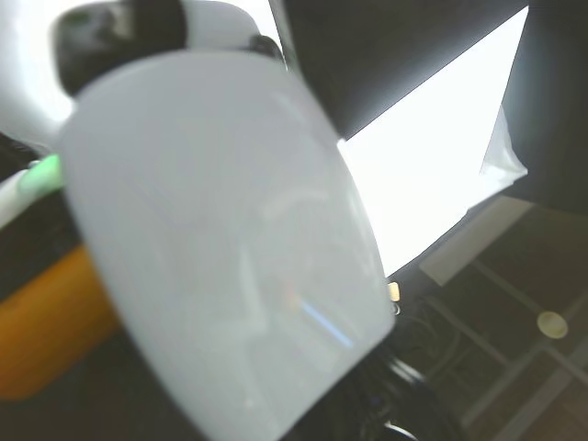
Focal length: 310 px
Question: What's farther from the viewpoint: the point at column 450, row 322 or the point at column 429, row 213?
Answer: the point at column 450, row 322

Question: What's the camera's distance to the point at column 520, row 130? Give it in feet.
Answer: about 2.0 feet

Question: distance from the point at column 493, row 394 to the point at column 450, row 322? Give it in feet.
Answer: about 1.6 feet

Question: What distance is the point at column 526, row 260 from the camera at? Give it in feet.
Answer: about 6.7 feet

Question: Quick one: depth of the point at column 468, row 381? Give it in feet.
Answer: about 6.2 feet

Question: Report the depth value at the point at column 525, row 372. Give it in feet.
Answer: about 5.9 feet

